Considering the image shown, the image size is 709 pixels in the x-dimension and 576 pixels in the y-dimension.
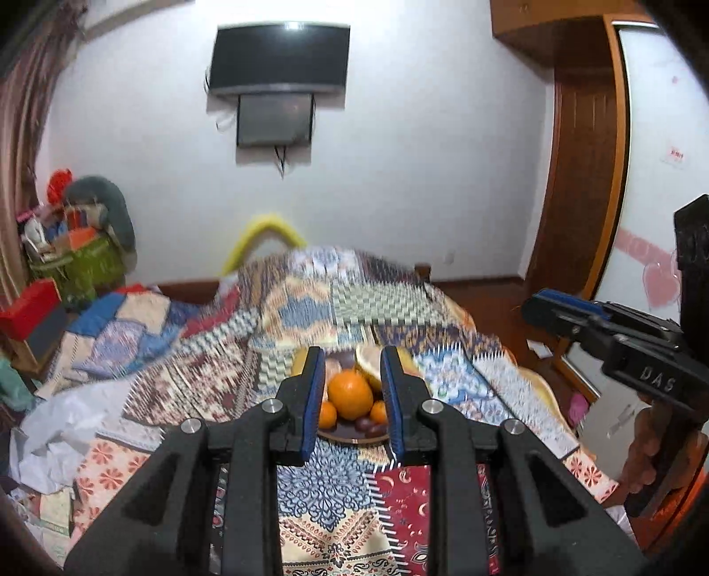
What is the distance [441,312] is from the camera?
686 mm

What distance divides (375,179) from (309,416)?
1.60 meters

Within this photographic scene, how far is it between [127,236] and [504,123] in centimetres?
261.0

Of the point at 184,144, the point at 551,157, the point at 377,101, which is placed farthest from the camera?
the point at 551,157

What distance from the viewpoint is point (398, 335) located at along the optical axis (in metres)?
0.54

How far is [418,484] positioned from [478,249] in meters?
2.02

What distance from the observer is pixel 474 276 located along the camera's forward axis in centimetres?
210.7

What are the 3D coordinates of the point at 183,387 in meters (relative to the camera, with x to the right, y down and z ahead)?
(-0.267, 0.157, 0.340)

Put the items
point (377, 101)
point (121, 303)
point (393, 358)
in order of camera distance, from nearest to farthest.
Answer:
point (393, 358) → point (121, 303) → point (377, 101)

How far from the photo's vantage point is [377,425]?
32.0 centimetres

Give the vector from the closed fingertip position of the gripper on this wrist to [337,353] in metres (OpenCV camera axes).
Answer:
(-0.031, 0.082, 0.331)

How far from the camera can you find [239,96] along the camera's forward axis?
105.3 centimetres

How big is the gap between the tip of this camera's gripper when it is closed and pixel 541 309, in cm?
11.1

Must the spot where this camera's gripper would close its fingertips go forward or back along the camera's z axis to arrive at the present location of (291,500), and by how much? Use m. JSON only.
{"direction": "forward", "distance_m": 0.087}

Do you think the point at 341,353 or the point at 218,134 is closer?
the point at 341,353

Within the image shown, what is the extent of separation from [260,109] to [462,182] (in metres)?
1.35

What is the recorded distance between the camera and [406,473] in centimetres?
26.1

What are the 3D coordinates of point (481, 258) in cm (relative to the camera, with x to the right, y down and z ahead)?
(101.2, -21.7, 203.4)

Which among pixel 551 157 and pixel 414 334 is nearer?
pixel 414 334

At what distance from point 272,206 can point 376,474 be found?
144.5 centimetres

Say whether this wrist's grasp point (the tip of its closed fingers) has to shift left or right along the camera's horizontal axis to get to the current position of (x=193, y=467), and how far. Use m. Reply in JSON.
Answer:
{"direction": "left", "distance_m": 0.041}

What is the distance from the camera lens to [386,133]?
55.24 inches

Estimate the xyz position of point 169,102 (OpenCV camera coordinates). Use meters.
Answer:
(-1.027, -1.008, 0.974)

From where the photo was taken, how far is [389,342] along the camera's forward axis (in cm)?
51.6

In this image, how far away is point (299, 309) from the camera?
61.7 cm

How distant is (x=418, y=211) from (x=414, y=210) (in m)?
0.04
